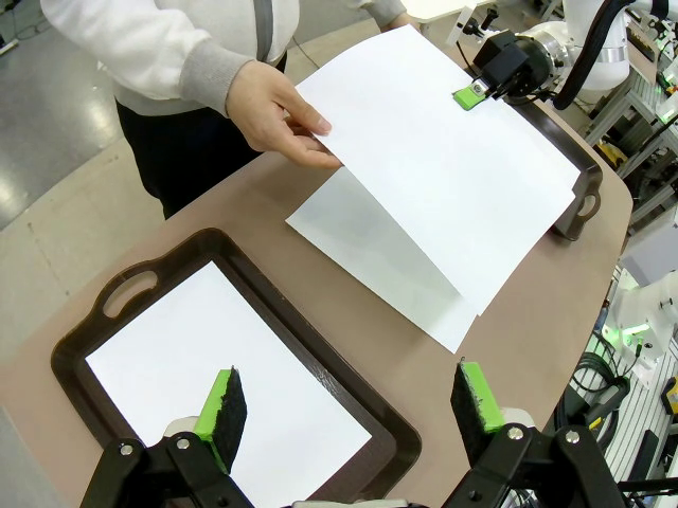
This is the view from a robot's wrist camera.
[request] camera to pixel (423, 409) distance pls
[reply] ~45.8 cm.
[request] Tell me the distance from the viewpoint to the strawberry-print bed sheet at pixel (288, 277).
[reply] The camera can't see the strawberry-print bed sheet from here.
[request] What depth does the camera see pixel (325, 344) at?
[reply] ~44.5 cm.
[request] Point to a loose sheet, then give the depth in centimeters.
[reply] (371, 238), 54.4 cm
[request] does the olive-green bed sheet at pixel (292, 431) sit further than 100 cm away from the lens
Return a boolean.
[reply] This photo doesn't show any olive-green bed sheet.
